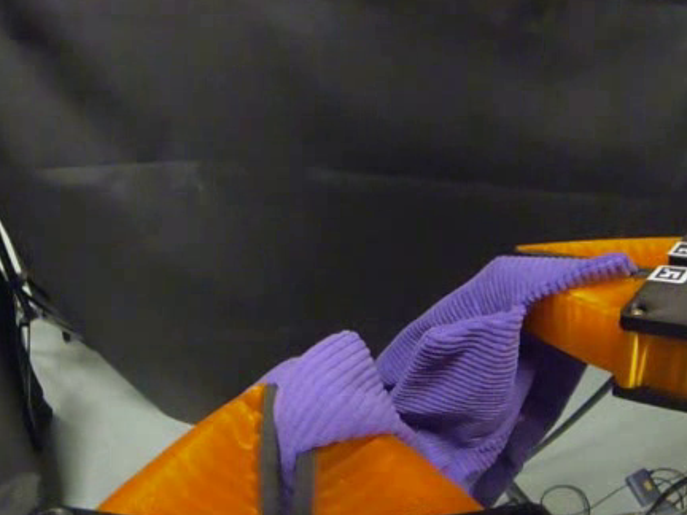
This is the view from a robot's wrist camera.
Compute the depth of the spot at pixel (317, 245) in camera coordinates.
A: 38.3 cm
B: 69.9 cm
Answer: B: 69.9 cm
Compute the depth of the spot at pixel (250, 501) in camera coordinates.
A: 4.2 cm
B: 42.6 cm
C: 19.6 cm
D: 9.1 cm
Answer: D: 9.1 cm
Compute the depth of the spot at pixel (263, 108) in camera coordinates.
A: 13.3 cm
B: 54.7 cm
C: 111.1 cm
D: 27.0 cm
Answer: B: 54.7 cm
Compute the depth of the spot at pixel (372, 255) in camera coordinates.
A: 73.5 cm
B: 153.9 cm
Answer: A: 73.5 cm
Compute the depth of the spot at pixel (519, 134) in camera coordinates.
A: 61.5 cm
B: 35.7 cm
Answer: A: 61.5 cm
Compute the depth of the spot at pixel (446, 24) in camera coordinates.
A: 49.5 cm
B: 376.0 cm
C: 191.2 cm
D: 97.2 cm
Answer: A: 49.5 cm
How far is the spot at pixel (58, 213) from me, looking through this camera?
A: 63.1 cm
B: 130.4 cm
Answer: A: 63.1 cm
